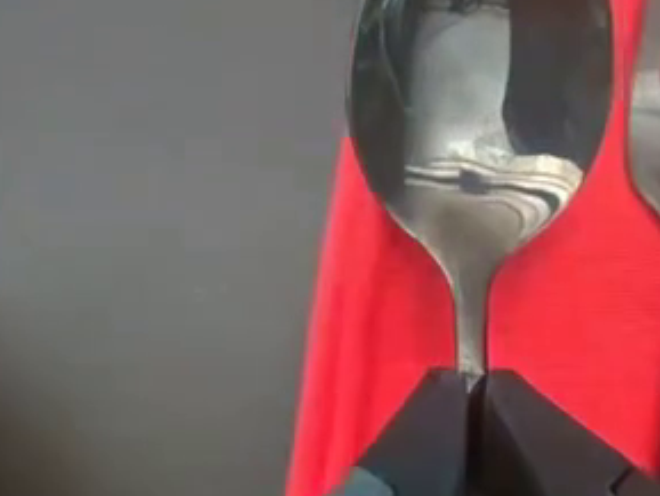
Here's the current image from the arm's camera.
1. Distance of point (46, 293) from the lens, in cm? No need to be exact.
14 cm
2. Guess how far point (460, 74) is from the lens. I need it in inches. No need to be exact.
4 in
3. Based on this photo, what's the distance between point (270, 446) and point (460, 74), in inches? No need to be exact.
3 in
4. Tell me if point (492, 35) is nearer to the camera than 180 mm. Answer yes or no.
yes
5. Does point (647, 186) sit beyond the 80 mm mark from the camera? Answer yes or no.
yes
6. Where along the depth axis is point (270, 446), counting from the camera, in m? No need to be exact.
0.13 m
